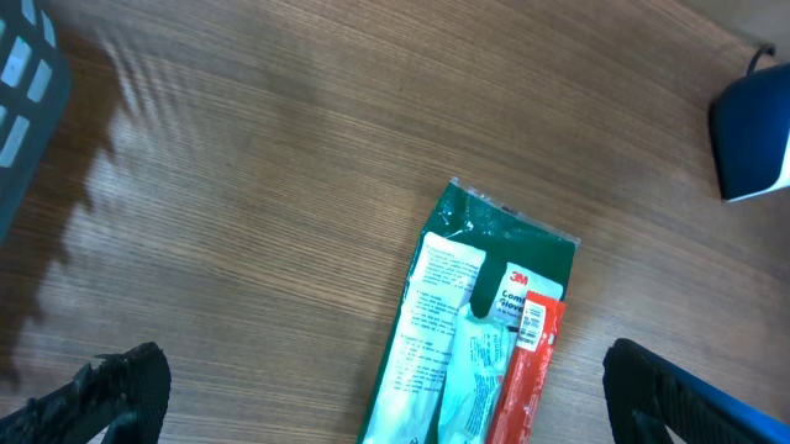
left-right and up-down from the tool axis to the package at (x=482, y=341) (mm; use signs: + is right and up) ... 61, -128
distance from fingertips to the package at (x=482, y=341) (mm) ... 206
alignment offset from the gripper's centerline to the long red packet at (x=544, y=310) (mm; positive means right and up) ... 120, -133
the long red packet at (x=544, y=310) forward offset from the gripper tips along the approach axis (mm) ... 188
